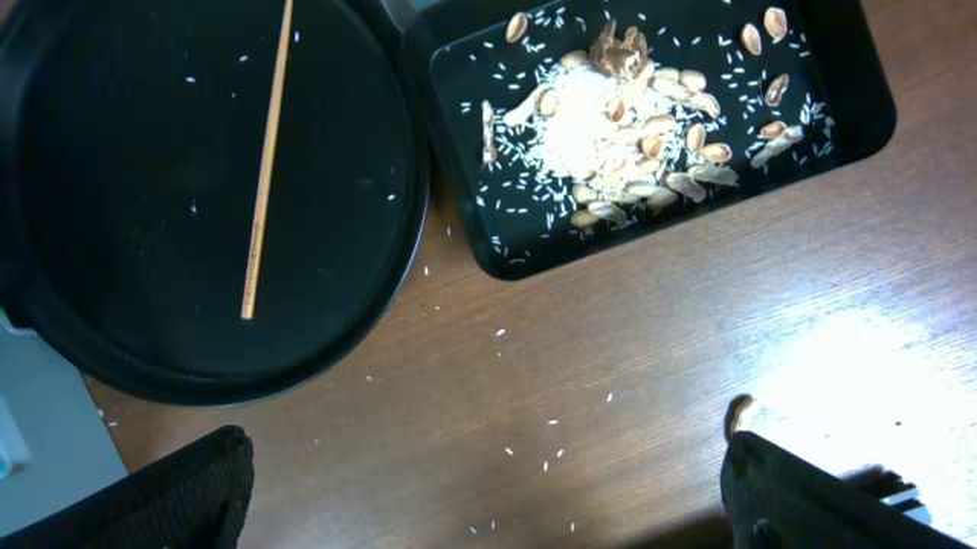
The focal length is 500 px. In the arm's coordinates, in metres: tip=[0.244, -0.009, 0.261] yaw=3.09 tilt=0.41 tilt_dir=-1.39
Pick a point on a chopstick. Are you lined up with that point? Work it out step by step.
Chopstick: pixel (266, 168)
Spot straight below the gripper: (522, 310)
Error right in the image ≈ -0.195 m
Error up in the image ≈ 0.106 m
Image right, in the arm's axes = (cos(yaw), sin(yaw)) = (cos(3.09), sin(3.09)) = (-0.999, 0.052)
Image up, in the arm's axes = (-sin(yaw), cos(yaw)) = (-0.052, -0.999)
Move = error right × image right + error up × image up = -0.195 × (-0.999, 0.052) + 0.106 × (-0.052, -0.999) = (0.189, -0.116) m
New position = tip + move = (0.244, -0.009) + (0.189, -0.116) = (0.433, -0.125) m
Distance to move = √(0.189² + (-0.116)²) = 0.222 m
Lined up (within 0.02 m)? 0.222 ≥ 0.02, so no
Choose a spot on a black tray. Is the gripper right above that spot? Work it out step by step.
Black tray: pixel (826, 54)
Spot straight below the gripper: (522, 310)
Error right in the image ≈ 0.200 m
Error up in the image ≈ 0.175 m
Image right, in the arm's axes = (cos(yaw), sin(yaw)) = (cos(3.09), sin(3.09)) = (-0.999, 0.052)
Image up, in the arm's axes = (-sin(yaw), cos(yaw)) = (-0.052, -0.999)
Move = error right × image right + error up × image up = 0.200 × (-0.999, 0.052) + 0.175 × (-0.052, -0.999) = (-0.209, -0.164) m
New position = tip + move = (0.244, -0.009) + (-0.209, -0.164) = (0.035, -0.173) m
Distance to move = √((-0.209)² + (-0.164)²) = 0.266 m
Lined up (within 0.02 m)? 0.266 ≥ 0.02, so no
